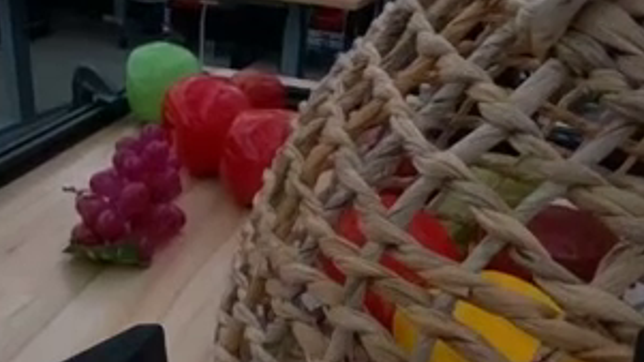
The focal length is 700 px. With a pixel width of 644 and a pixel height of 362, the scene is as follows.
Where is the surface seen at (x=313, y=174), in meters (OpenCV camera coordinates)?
(-0.002, -0.002, 0.200)

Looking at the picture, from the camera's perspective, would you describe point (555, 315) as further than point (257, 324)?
No

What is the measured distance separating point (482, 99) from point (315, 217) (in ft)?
0.187

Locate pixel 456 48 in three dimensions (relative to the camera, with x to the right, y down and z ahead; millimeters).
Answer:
(34, -33, 176)

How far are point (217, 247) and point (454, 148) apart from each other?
34.3 cm

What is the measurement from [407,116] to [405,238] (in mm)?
32

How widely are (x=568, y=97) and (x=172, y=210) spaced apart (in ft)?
1.205

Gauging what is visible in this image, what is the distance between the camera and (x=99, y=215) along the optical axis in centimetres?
45.0

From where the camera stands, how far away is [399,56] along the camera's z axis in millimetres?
194

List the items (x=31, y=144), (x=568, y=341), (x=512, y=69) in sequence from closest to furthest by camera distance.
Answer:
(x=568, y=341), (x=512, y=69), (x=31, y=144)

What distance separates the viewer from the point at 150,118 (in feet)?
2.289

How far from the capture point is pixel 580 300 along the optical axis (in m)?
0.139

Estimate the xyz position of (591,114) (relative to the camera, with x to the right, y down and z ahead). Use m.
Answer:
(0.059, -0.014, 0.151)

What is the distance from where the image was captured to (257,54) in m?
2.512

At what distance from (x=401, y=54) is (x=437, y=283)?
69 millimetres

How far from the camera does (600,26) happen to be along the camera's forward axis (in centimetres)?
14.6

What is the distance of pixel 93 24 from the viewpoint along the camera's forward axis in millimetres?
4770

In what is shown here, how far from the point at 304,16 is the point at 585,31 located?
2233 mm

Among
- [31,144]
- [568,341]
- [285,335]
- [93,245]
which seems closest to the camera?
[568,341]

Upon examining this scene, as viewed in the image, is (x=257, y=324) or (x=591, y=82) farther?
(x=257, y=324)

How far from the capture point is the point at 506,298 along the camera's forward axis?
0.483ft

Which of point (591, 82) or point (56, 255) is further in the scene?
point (56, 255)

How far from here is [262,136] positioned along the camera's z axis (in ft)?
1.755
